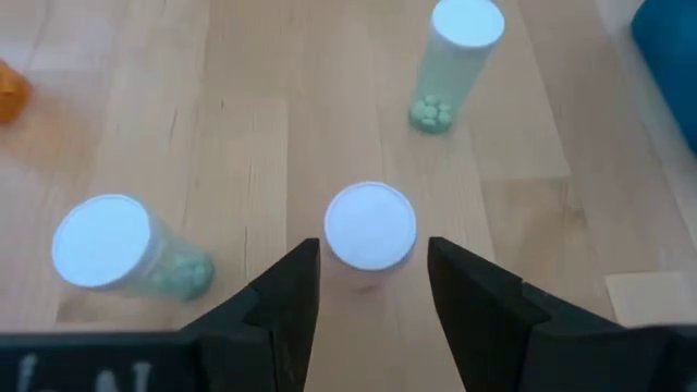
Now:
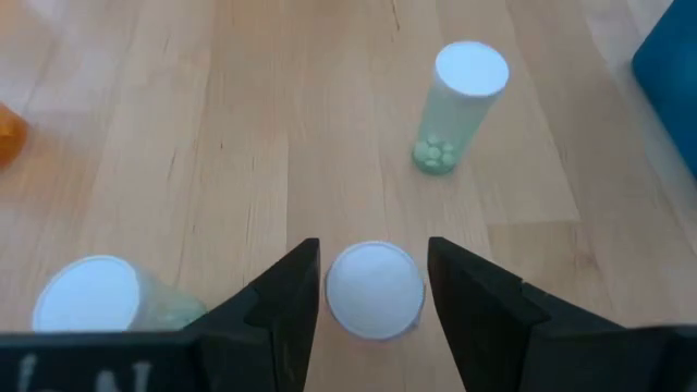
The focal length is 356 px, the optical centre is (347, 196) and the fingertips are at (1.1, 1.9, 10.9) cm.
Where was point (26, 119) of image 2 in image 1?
[27, 77]
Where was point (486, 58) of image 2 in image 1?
[482, 6]
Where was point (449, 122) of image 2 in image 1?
[446, 78]
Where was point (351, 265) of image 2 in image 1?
[347, 203]
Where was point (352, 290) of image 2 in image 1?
[347, 230]
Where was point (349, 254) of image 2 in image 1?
[345, 195]
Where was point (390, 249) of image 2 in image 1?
[386, 190]
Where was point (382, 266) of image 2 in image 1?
[377, 205]
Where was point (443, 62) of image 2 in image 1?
[440, 11]
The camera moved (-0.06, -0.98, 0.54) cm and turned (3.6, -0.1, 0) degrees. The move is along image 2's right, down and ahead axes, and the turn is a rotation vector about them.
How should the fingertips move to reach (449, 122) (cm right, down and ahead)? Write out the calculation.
Same point in image 1: (446, 78)
Lens distortion: small
With the camera's turn undone = (446, 78) rotated by (-3.6, 0.1, 0) degrees = (445, 102)
Parallax in y = 102 - 122 = -20 px
Pixels from centre = 102 - 196 = -94 px
Depth = (focal length * move down - pixels from centre * move ahead) / parallax = (356 * (-0.98) - (-94) * 0.54) / (-20) = (-348.88 - (-50.76)) / (-20) = -298.12 / (-20) = 14.9 cm
Right of the camera = (x - centre x) * depth / focal length = (449 - 347) * 14.9 / 356 = 4.3 cm
Down from the camera = (y - centre y) * depth / focal length = (122 - 196) * 14.9 / 356 = -3.1 cm
Offset = (right, down, depth) - fingertips = (4.3, -3.1, 14.9) - (1.1, 1.9, 10.9) = (3.2, -5.0, 4.0) cm
Would the fingertips close on that exact spot? no
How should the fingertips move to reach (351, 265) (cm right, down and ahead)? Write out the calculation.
Same point in image 1: (347, 203)
Lens distortion: small
With the camera's turn undone = (347, 203) rotated by (-3.6, 0.1, 0) degrees = (348, 225)
Parallax in y = 225 - 265 = -40 px
Pixels from centre = 225 - 196 = 29 px
Depth = (focal length * move down - pixels from centre * move ahead) / parallax = (356 * (-0.98) - 29 * 0.54) / (-40) = (-348.88 - 15.66) / (-40) = -364.54 / (-40) = 9.1 cm
Right of the camera = (x - centre x) * depth / focal length = (351 - 347) * 9.1 / 356 = 0.1 cm
Down from the camera = (y - centre y) * depth / focal length = (265 - 196) * 9.1 / 356 = 1.8 cm
Offset = (right, down, depth) - fingertips = (0.1, 1.8, 9.1) - (1.1, 1.9, 10.9) = (-1.0, -0.1, -1.8) cm
Would the fingertips close on that exact spot? yes
